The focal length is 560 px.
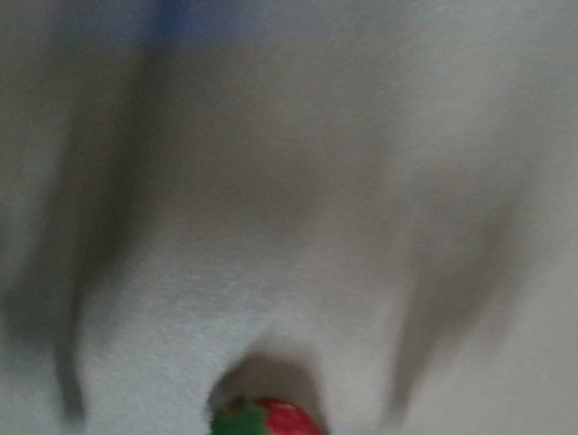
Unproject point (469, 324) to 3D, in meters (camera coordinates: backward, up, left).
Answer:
(-0.146, -0.028, -0.047)

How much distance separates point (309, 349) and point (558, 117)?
0.081 metres

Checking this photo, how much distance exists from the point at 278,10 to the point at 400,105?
0.033 m

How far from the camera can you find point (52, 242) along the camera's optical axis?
13.2cm

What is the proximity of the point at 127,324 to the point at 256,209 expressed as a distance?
0.150 feet

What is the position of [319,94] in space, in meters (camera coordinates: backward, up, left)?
(-0.124, 0.026, -0.007)

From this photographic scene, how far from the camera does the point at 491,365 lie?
151mm

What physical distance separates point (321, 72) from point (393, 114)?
1.9cm

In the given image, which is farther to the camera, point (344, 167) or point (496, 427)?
point (496, 427)

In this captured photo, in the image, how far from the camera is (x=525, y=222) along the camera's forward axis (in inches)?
5.40

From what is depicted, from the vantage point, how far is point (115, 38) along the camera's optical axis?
11.8 centimetres

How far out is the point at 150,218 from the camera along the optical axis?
13.2 cm

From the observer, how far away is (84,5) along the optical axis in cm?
11.6

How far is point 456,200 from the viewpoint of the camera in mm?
134

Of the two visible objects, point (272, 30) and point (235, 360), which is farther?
point (235, 360)

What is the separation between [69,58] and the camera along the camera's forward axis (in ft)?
0.390

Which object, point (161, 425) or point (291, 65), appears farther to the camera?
point (161, 425)

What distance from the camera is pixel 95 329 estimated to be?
0.461 feet

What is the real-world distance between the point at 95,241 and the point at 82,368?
0.037 meters

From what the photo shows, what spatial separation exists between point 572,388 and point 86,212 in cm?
13.9

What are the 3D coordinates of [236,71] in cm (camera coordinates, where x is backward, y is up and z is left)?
(-12.2, 3.1, 1.1)
